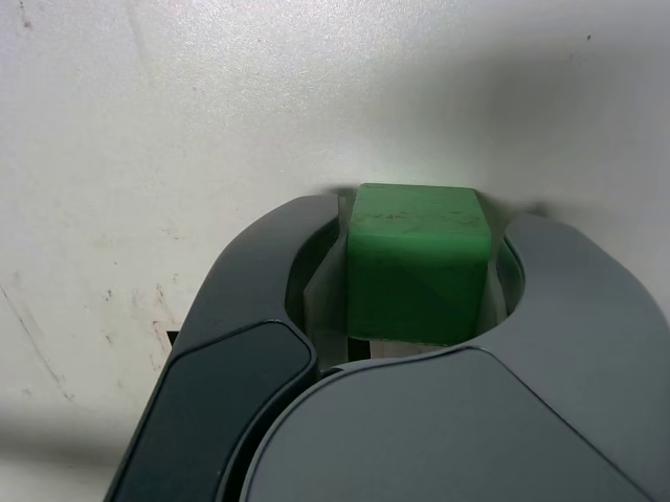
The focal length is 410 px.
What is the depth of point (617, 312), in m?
0.071
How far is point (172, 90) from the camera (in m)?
0.139
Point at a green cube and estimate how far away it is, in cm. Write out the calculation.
Location: (420, 240)
Edges: (348, 261), (486, 268)
Span in pixels = √((486 − 348)² + (268 − 261)²) = 138 px
Actual span ≈ 3.7 cm
Depth = focal length × actual span ÷ span in pixels = 410 × 3.7 ÷ 138 = 11.0 cm
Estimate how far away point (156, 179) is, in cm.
15.7
